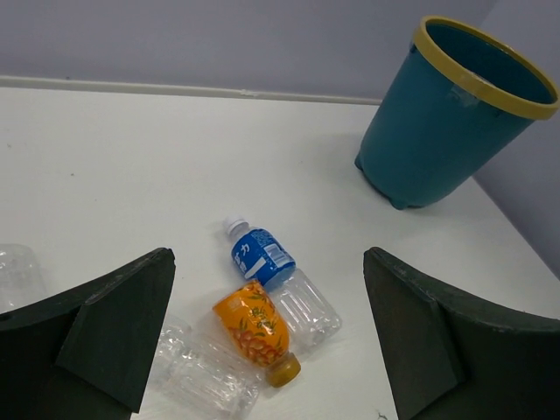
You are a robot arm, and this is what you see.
Which direction in the image, down or up, should the blue-labelled bottle at pixel (259, 257) be moved toward the orange bottle at pixel (257, 330)? down
If the gripper wants to line up with the blue-labelled bottle at pixel (259, 257), which way should it move laterally? left
Which side of the gripper jaws is the orange bottle at pixel (257, 330) on in the image, right or left? left
